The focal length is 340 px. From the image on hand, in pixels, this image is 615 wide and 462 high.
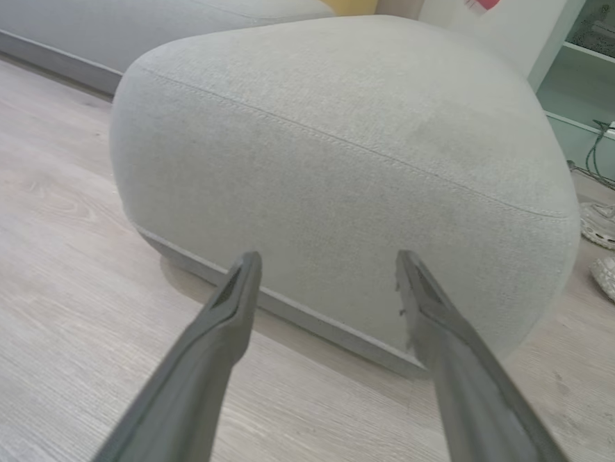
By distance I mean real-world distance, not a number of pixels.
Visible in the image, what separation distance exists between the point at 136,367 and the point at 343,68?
480 millimetres

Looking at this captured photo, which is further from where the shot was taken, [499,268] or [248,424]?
[248,424]

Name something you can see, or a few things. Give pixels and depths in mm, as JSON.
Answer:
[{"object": "grey sofa", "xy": [103, 22], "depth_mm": 895}, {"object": "seat", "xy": [341, 139], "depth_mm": 339}]

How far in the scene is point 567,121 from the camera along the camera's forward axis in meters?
1.284

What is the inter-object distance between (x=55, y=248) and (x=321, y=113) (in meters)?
0.543

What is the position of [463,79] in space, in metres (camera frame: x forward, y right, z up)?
(0.440, 0.212, 0.208)

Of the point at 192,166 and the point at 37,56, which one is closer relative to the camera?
the point at 192,166

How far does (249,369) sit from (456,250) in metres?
0.347

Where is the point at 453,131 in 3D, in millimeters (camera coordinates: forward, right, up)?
(332, 149, 102)

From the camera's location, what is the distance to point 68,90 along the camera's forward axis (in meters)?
1.075

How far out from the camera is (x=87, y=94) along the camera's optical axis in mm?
1070

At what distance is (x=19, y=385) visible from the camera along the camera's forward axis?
446mm

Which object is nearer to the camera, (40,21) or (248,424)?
(248,424)

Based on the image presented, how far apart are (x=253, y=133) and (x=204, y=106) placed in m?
0.068

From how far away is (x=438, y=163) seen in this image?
1.035 ft

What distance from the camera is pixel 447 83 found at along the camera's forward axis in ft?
1.344

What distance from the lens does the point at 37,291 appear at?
1.804 ft

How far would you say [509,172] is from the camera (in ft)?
1.020
